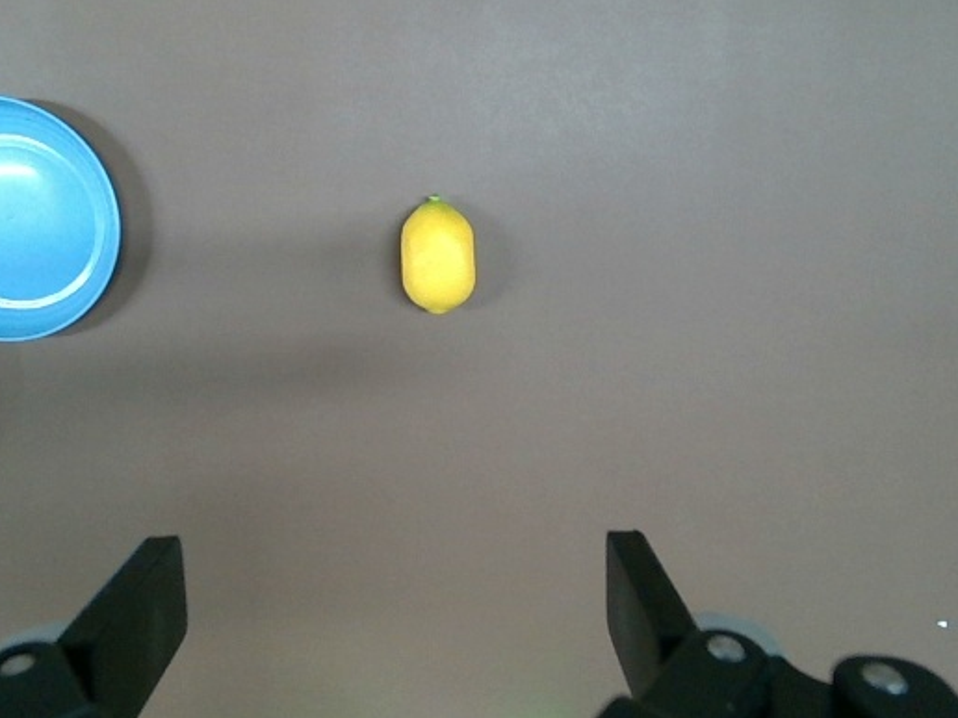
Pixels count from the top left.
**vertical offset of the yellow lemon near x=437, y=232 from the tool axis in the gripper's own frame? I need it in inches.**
Up by 2.0 inches.

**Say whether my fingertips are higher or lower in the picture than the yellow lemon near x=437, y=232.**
Lower.

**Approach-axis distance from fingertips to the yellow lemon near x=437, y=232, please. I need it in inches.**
15.0 inches.

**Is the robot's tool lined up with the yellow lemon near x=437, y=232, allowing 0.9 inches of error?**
No.

